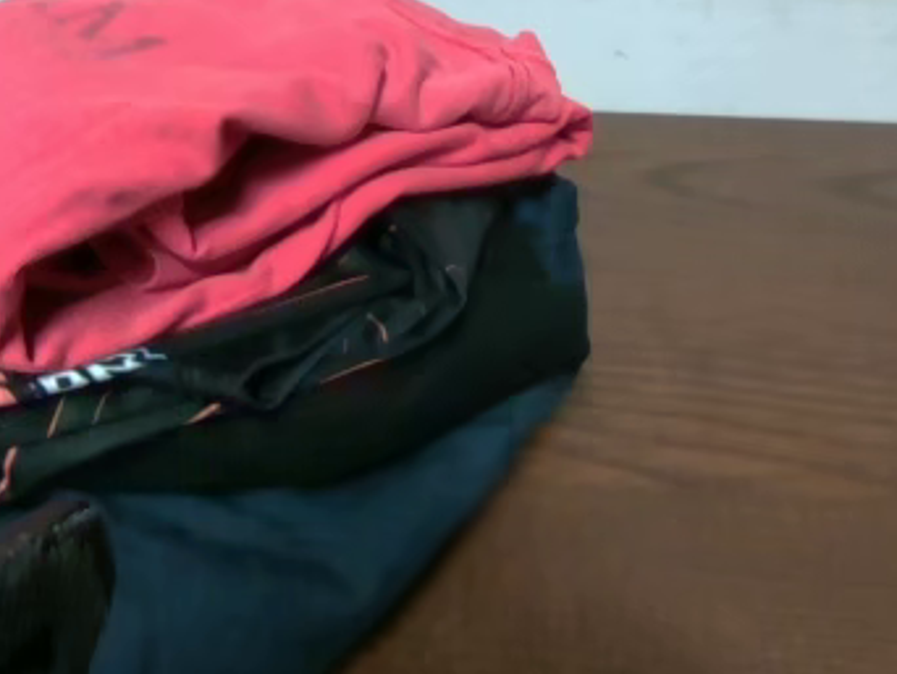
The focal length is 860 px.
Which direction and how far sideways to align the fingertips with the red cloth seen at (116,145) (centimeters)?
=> Left by 10.0 cm.
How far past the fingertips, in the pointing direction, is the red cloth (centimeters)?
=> 13.2 cm.
